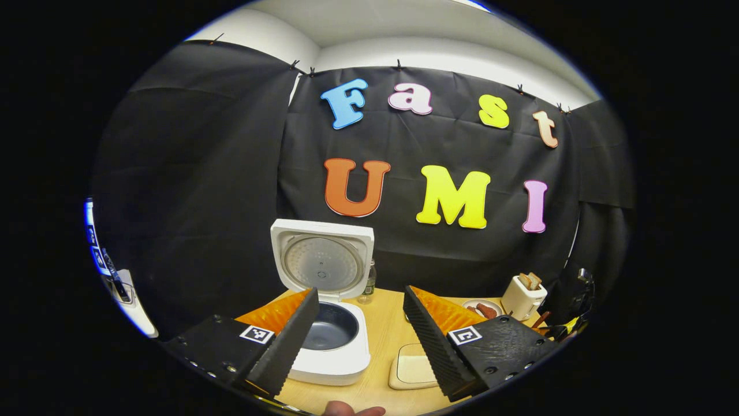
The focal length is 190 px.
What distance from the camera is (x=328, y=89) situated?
2.625 feet

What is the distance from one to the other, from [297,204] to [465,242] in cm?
82.3

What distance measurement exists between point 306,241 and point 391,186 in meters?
0.526

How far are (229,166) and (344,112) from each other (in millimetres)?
625

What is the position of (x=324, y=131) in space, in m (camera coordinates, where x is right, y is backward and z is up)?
(-0.224, -0.838, 0.462)

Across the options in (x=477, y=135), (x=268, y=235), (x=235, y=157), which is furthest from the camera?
(x=268, y=235)

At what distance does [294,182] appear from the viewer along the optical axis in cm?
84.9

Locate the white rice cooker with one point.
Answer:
[338, 346]

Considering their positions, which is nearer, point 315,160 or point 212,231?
point 212,231

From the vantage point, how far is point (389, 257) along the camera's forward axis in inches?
31.64

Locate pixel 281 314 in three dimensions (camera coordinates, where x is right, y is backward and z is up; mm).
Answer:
(-57, -92, -75)

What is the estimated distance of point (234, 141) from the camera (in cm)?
58.9

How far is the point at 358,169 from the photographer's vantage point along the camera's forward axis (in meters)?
0.821

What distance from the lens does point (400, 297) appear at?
2.216ft

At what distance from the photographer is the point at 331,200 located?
85.1 cm

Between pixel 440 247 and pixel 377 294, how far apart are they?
1.166 ft

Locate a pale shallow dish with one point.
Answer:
(413, 369)

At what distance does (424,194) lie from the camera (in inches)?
30.48

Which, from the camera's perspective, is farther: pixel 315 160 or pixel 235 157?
pixel 315 160
